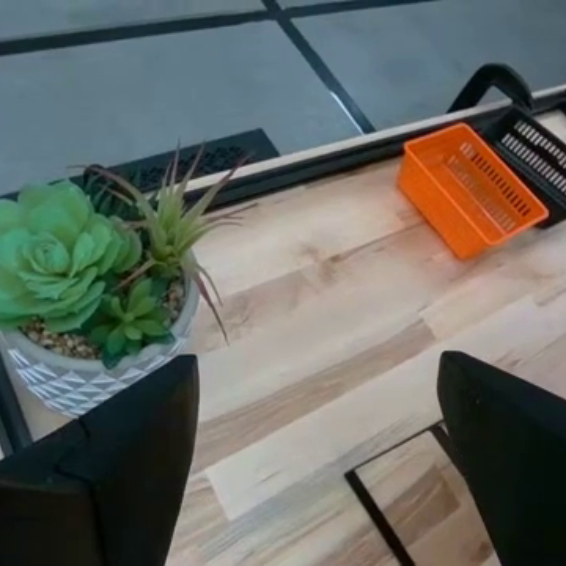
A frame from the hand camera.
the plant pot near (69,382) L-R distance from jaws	13.6cm to the left
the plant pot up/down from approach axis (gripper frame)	10.7cm down
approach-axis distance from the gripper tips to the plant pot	17.8cm
